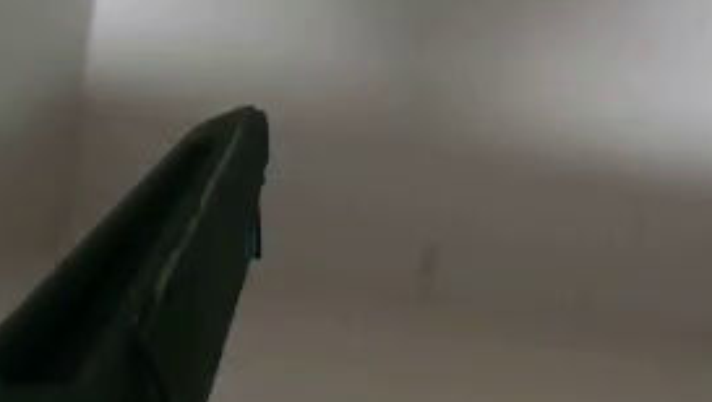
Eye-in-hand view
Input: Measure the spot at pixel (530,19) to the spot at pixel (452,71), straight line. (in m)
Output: Around 0.035 m, point to point.
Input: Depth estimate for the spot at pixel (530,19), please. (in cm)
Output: Roughly 31.2 cm from the viewpoint.
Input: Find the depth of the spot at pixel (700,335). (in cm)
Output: I'd say 31.2 cm.
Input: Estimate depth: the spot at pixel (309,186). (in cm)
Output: Estimated at 33.5 cm.
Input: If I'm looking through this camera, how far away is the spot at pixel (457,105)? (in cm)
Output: About 32.1 cm.
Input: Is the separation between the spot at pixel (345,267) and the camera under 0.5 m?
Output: yep
